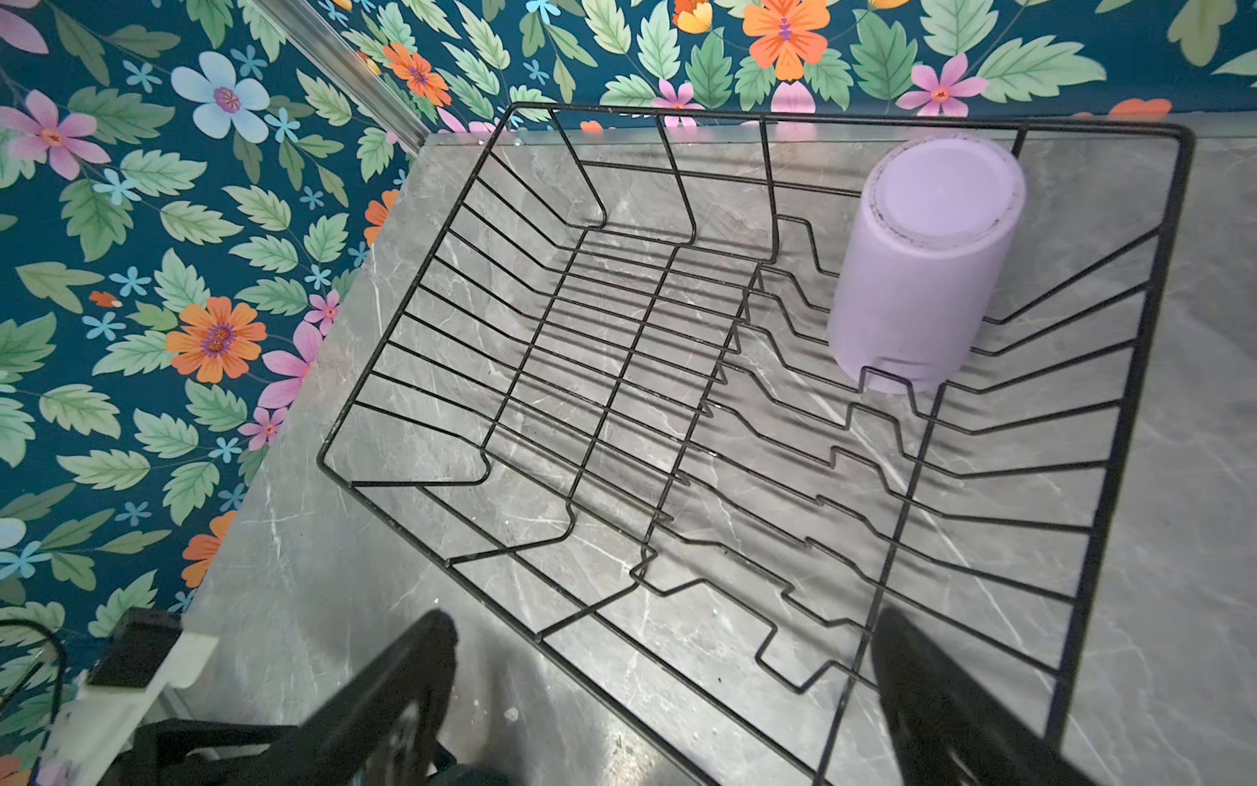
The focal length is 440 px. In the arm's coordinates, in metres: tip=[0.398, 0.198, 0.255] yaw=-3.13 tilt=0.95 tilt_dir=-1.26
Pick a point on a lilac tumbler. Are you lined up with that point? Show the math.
Lilac tumbler: pixel (918, 273)
Where the gripper would land if lowered vertically: (789, 601)
Error right in the image ≈ 0.086 m
Error up in the image ≈ 0.123 m
Image right, in the arm's axes = (cos(yaw), sin(yaw)) = (cos(-3.13), sin(-3.13)) = (-1.000, -0.012)
Image up, in the arm's axes = (-sin(yaw), cos(yaw)) = (0.012, -1.000)
Move = error right × image right + error up × image up = 0.086 × (-1.000, -0.012) + 0.123 × (0.012, -1.000) = (-0.085, -0.124) m
Goal = tip + move = (0.398, 0.198) + (-0.085, -0.124) = (0.313, 0.074) m
Distance to move = √((-0.085)² + (-0.124)²) = 0.150 m
Lined up (within 0.02 m)? 0.150 ≥ 0.02, so no
